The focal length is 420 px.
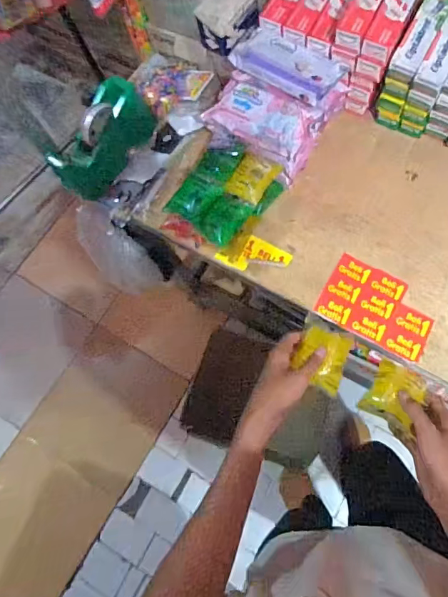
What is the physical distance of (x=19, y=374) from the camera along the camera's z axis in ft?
5.984

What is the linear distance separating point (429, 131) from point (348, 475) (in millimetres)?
1018

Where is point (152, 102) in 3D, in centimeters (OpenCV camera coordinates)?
(-12.8, -36.1, 75.1)

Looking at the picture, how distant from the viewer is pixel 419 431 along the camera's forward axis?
51.6 cm

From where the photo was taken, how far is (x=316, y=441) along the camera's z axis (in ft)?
4.397

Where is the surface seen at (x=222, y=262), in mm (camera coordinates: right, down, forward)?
(1, -66, 713)

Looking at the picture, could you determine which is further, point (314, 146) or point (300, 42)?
point (314, 146)

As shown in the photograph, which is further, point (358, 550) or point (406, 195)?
point (406, 195)

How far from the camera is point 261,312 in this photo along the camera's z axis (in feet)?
4.496

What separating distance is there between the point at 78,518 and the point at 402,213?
4.564 ft

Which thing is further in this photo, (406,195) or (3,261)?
(3,261)

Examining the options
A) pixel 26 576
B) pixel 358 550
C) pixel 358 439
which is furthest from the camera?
pixel 26 576

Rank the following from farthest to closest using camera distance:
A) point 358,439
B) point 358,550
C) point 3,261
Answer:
point 3,261
point 358,439
point 358,550

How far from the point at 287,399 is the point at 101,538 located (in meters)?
1.125

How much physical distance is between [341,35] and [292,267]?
0.378 m

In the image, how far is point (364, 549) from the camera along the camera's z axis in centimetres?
49.8

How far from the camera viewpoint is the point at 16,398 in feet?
5.989

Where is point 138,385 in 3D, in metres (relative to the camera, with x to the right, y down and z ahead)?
(-0.286, 0.293, 1.596)

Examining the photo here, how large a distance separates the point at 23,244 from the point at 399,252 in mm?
1515

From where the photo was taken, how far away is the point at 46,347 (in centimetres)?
187.6

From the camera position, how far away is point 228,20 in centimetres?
66.7

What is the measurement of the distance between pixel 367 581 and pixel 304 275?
15.96 inches

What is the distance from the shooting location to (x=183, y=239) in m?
0.736
